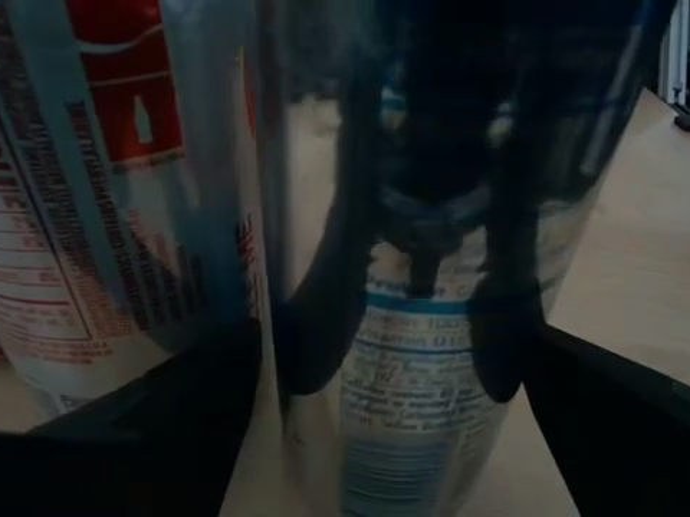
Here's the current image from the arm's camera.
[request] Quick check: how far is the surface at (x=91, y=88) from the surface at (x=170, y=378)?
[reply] Straight line: 46 millimetres.
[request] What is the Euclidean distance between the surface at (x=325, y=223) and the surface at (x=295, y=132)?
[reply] About 13 millimetres apart.
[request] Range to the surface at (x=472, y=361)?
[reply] 78 millimetres, roughly.
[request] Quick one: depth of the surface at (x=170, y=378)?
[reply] The depth is 74 millimetres.
